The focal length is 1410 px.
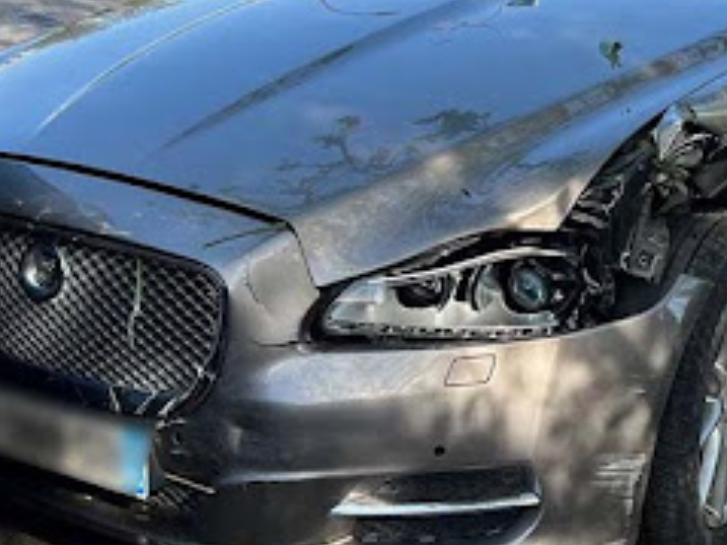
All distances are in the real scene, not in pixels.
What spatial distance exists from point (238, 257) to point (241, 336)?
0.14 meters

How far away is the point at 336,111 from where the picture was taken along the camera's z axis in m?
2.82

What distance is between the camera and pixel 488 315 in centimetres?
251

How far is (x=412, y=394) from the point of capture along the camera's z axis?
2.42 meters

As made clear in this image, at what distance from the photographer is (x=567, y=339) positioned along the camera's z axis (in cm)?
248

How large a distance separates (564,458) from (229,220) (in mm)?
728

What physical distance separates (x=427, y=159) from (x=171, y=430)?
0.66 metres

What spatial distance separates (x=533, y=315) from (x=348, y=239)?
0.36 metres

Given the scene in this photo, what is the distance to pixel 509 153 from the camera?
2619 mm

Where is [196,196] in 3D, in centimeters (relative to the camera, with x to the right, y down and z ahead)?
(-30, -14, 256)

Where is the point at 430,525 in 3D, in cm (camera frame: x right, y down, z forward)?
(12, 45, 253)

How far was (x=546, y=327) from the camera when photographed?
2508 mm

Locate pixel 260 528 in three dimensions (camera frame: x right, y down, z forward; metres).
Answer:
(-0.17, 0.44, 2.48)

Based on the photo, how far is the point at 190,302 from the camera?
98.1 inches

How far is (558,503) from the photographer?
2542mm

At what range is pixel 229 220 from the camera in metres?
2.51

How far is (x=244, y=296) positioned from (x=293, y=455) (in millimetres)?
280

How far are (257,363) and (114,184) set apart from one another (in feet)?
1.53
